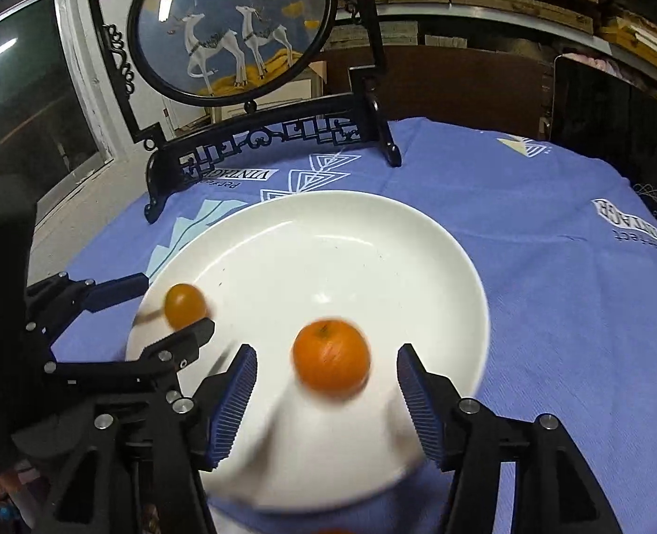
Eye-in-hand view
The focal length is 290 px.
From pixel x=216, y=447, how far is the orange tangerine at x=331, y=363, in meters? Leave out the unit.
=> 0.082
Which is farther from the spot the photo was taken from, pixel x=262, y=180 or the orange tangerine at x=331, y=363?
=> pixel x=262, y=180
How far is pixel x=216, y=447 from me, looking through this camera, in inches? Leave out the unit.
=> 2.5
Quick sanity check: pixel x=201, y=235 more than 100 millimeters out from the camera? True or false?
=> true
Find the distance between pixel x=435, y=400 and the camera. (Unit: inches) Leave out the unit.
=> 3.1
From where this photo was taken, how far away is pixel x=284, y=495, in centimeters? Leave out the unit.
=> 10.2
